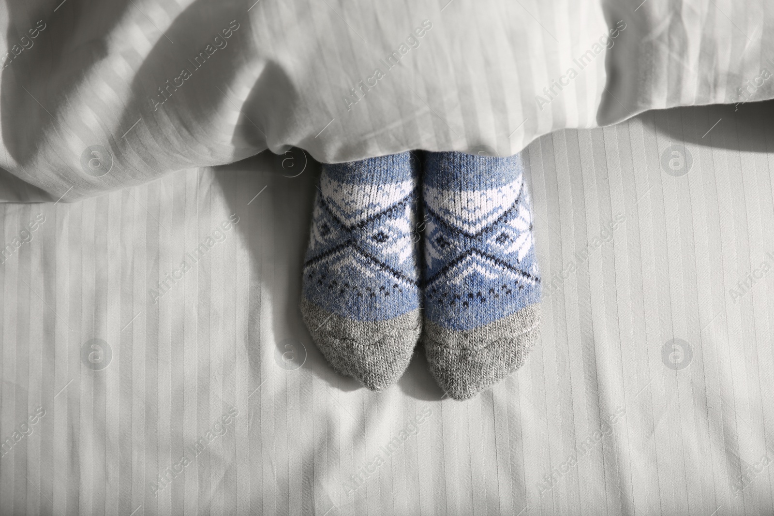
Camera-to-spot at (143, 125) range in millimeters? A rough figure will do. Roughly 462 mm
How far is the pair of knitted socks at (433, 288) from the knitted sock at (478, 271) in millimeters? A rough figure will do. Roughly 39 mm
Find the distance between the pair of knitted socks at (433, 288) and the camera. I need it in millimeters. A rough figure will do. Roughly 526 mm
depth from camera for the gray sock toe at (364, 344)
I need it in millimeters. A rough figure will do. Roughly 521 mm
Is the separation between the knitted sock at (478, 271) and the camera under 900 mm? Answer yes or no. Yes
